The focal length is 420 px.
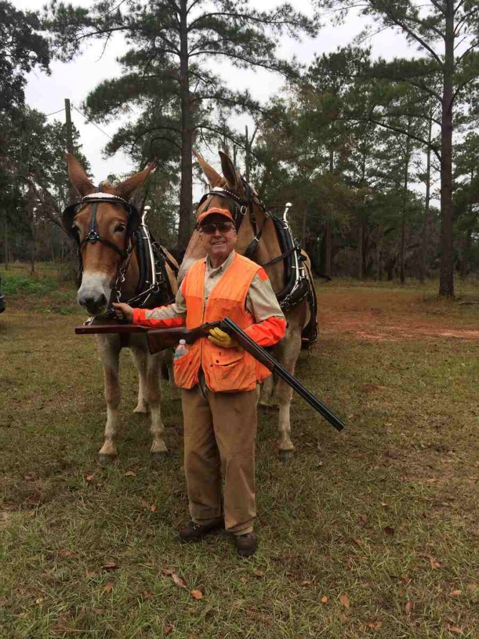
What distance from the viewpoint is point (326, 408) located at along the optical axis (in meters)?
2.50

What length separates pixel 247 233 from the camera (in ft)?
11.3

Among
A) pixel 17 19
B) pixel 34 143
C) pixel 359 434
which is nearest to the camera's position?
pixel 359 434

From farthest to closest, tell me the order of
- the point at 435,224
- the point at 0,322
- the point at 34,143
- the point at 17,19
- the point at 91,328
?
the point at 435,224 → the point at 34,143 → the point at 17,19 → the point at 0,322 → the point at 91,328

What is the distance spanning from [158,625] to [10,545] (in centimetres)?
112

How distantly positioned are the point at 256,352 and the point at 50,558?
173cm

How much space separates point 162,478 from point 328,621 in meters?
1.71

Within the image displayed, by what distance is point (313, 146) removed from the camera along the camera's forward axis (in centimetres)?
2198

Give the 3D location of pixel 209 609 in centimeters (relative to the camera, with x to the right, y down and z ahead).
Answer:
(-15, 147, 212)

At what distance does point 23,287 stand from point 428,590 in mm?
17500

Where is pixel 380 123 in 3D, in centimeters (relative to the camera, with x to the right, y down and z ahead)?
(481, -668, 1430)

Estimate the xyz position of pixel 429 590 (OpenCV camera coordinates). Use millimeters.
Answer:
(1017, 1451, 2242)

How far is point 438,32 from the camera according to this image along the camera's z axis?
13.2 meters

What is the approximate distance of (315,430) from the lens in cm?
443

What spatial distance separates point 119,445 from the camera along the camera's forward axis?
400cm

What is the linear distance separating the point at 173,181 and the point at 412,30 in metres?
10.7

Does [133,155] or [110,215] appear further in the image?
[133,155]

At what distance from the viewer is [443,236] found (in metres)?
14.6

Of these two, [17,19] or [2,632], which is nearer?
[2,632]

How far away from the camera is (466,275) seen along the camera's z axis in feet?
119

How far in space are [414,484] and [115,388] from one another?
8.68ft

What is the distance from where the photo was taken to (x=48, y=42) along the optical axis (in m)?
11.4

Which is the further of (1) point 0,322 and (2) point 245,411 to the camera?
(1) point 0,322
